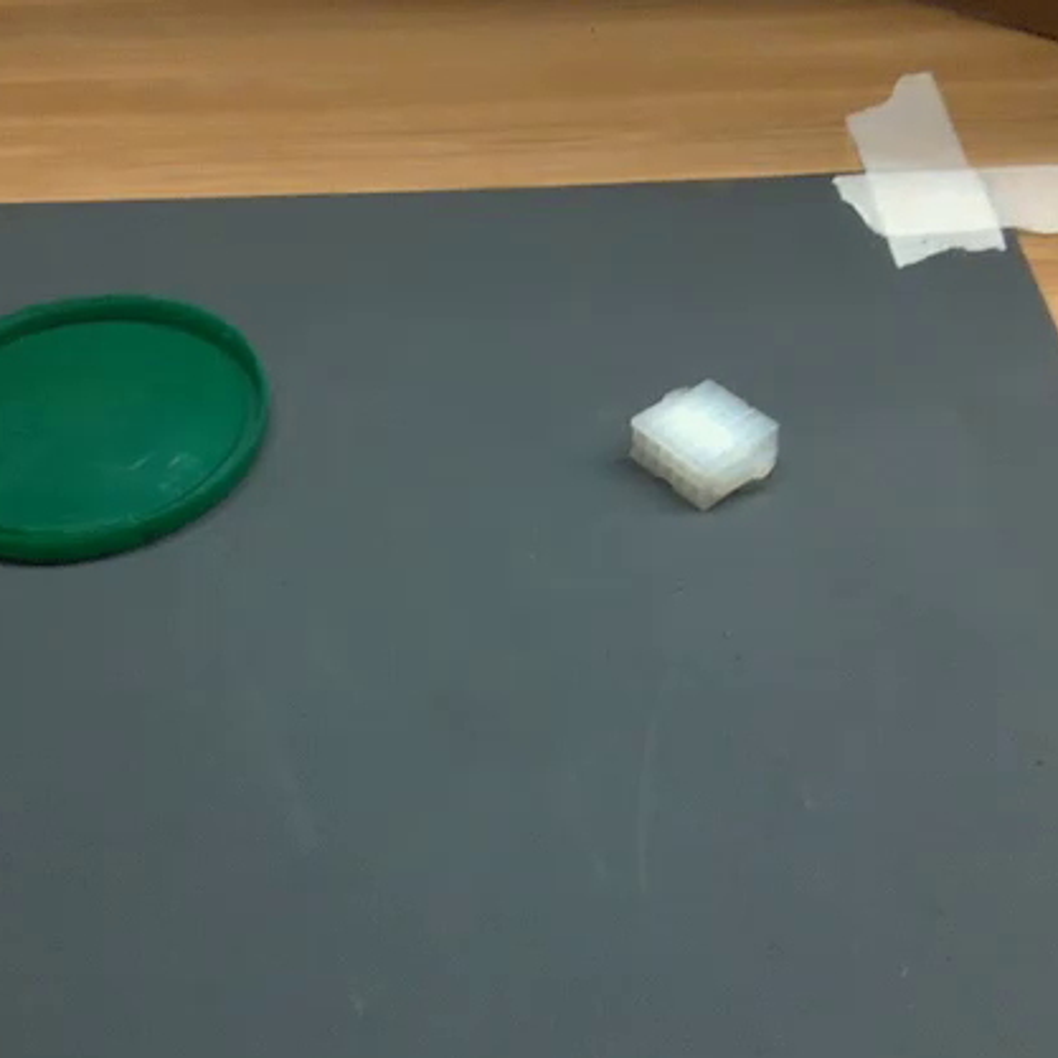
Query: In the real world, how wide is the terminal located at 706,442? [millimetres]
Result: About 30 millimetres
Query: I need the actual distance from the terminal located at 706,442 to the lid located at 82,424, not the on-screen one. [millimetres]
Result: About 148 millimetres
